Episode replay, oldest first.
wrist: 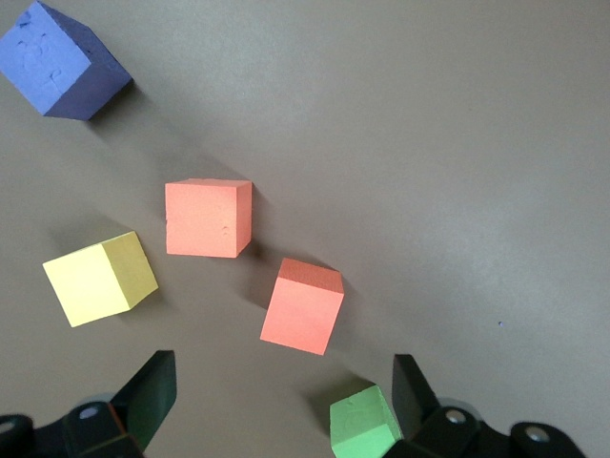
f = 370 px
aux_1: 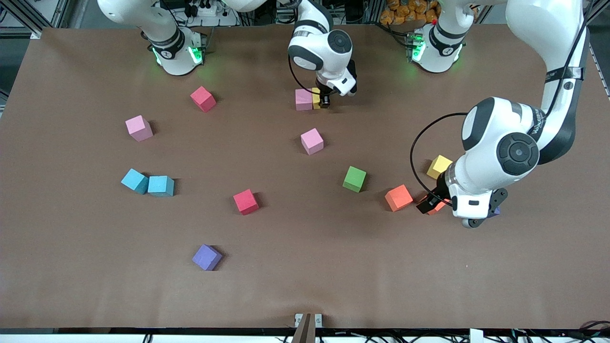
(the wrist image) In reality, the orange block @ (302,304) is 60 millimetres wide.
